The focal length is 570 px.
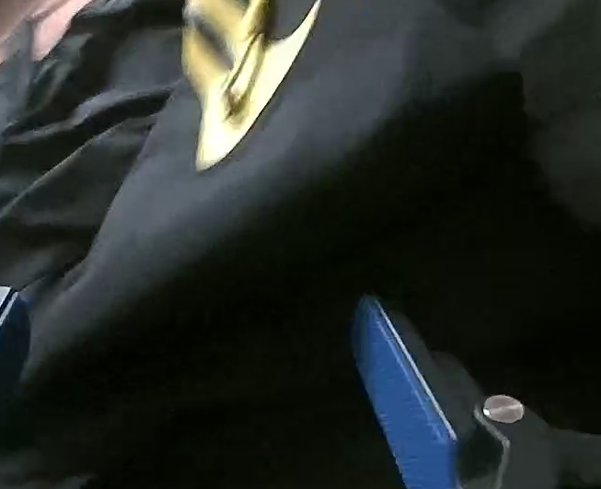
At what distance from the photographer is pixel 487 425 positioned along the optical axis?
7.5 centimetres

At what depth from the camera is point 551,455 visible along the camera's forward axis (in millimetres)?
69

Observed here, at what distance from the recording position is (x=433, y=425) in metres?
0.079

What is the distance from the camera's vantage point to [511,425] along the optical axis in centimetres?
7.5

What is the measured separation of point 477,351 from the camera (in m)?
0.150

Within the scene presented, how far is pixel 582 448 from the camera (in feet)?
0.245

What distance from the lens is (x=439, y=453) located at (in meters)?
0.076

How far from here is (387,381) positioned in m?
0.100
